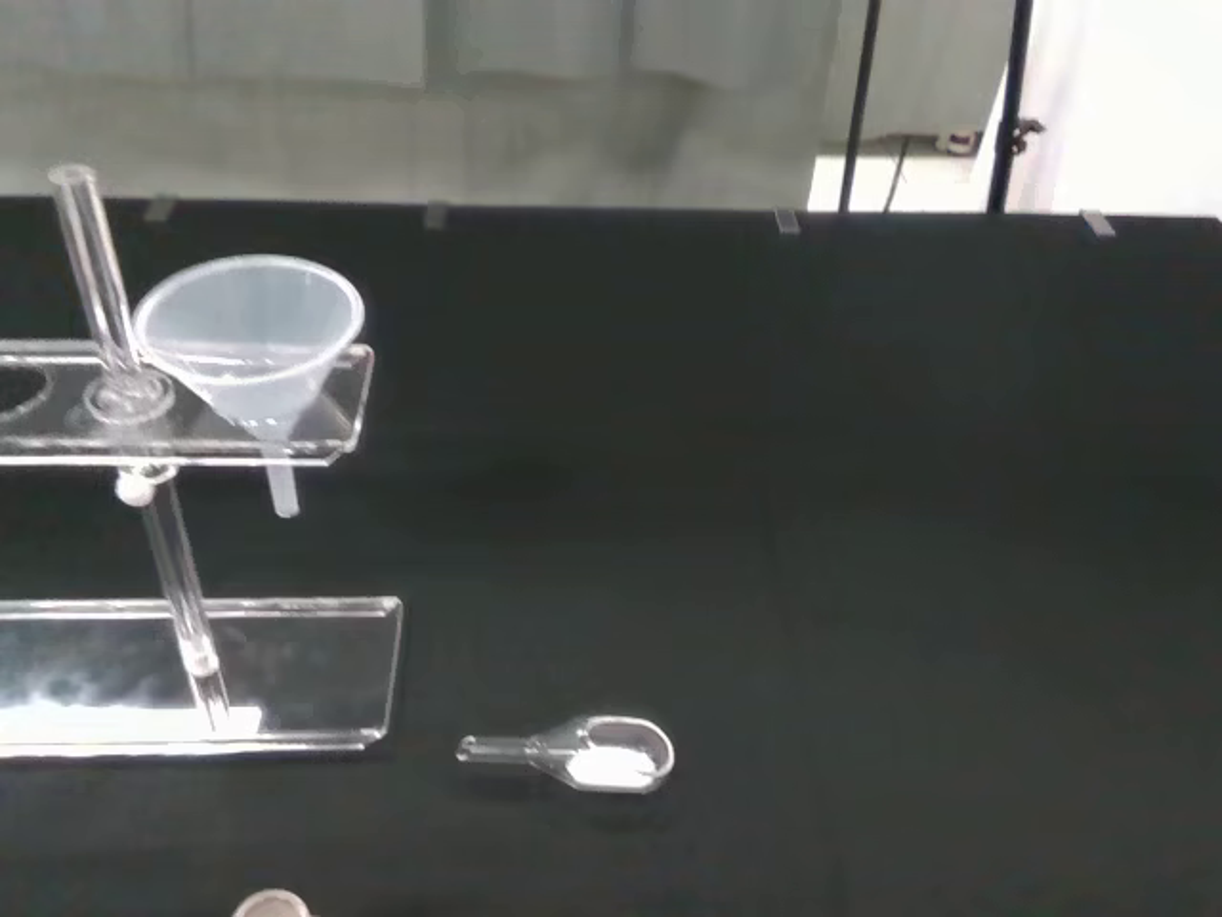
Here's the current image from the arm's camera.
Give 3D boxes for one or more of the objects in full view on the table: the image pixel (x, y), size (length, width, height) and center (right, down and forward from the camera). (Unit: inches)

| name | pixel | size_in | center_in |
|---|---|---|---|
| clear glass scoop | [600, 753] | [4.1, 1.2, 0.6] | [-0.9, 5.8, 22.7] |

